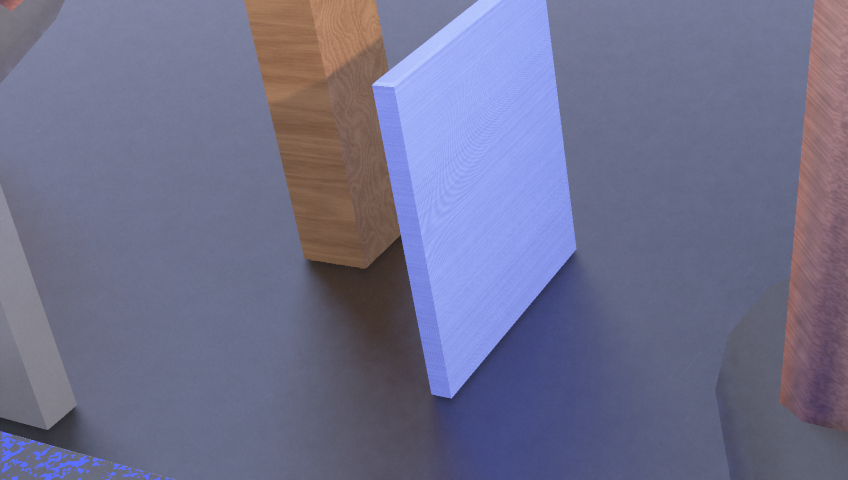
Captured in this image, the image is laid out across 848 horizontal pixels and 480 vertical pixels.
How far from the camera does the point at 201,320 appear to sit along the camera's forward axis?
237.3 cm

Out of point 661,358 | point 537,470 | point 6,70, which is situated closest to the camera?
point 6,70

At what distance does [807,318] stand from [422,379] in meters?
1.782

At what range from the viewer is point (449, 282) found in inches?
78.86

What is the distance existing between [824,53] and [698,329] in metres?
1.836

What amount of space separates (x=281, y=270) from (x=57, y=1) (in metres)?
2.114

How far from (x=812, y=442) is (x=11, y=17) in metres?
0.224

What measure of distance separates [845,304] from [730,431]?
0.085 metres

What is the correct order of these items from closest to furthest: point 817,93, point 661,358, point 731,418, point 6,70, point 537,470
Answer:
1. point 817,93
2. point 6,70
3. point 731,418
4. point 537,470
5. point 661,358

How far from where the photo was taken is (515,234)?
7.107 ft

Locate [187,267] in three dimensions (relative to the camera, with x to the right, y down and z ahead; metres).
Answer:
(-0.436, 0.051, 2.547)

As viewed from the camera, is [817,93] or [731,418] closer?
[817,93]

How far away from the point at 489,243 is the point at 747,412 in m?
1.707

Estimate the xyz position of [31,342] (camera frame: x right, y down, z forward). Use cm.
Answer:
(-59.6, 15.6, 209.8)

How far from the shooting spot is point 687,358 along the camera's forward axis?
80.81 inches

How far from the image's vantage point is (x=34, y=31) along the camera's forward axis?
363 millimetres

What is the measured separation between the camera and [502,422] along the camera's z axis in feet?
6.526

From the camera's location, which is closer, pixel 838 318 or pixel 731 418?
pixel 838 318

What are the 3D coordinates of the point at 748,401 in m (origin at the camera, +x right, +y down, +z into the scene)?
(0.092, 0.046, 0.391)

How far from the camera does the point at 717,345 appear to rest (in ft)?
6.788

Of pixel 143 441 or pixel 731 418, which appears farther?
pixel 143 441

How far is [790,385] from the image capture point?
0.365 m

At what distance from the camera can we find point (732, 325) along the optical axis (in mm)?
2108
